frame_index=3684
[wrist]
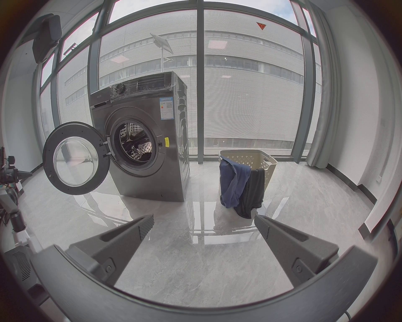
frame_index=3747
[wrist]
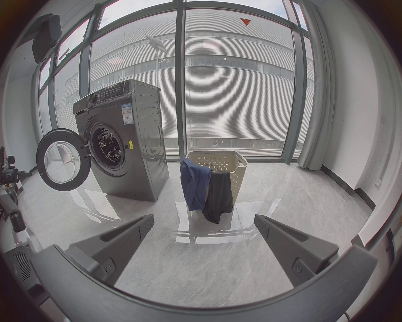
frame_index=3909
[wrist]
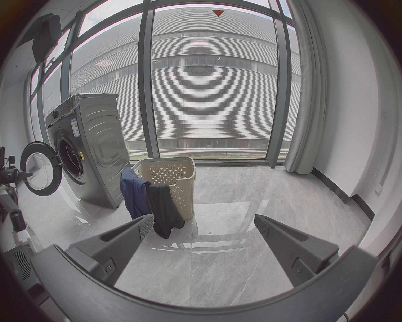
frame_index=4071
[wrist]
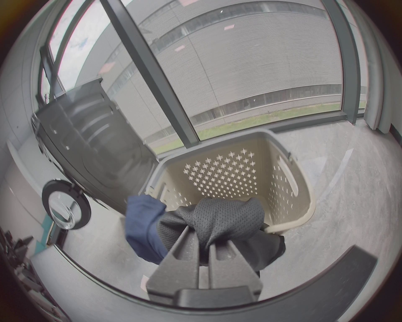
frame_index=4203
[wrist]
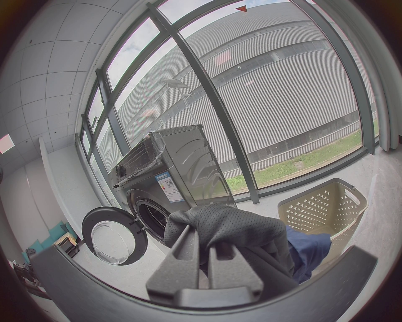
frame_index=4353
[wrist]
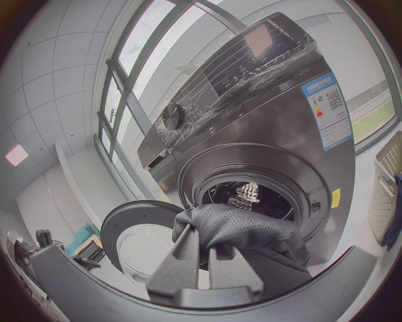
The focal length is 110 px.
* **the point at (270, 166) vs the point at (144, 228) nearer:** the point at (270, 166)
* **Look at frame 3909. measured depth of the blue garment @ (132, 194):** 18.2 inches
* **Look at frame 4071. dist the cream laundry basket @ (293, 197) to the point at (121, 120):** 29.3 inches
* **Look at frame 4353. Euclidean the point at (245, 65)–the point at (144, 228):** 19.9 inches
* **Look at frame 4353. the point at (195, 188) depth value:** 13.0 inches
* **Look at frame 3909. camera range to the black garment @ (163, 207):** 20.3 inches
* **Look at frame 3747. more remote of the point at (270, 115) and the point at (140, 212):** the point at (270, 115)
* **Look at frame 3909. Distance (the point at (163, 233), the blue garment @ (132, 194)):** 12.1 inches
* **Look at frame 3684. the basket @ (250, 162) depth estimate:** 34.0 inches
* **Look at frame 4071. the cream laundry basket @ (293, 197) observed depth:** 7.2 inches
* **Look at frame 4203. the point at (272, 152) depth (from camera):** 35.2 inches
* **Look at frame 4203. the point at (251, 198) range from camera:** 37.1 inches
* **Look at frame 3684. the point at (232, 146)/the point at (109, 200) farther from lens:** the point at (232, 146)
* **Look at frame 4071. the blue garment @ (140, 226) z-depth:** 7.4 inches
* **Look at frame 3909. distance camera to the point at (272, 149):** 48.8 inches
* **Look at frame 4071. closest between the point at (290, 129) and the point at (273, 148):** the point at (273, 148)
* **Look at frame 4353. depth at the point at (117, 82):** 47.6 inches
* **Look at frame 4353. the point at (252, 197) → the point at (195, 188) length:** 15.3 inches
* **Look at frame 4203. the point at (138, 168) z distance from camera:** 14.1 inches
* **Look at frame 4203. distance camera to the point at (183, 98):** 38.9 inches
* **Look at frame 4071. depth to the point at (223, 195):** 19.9 inches
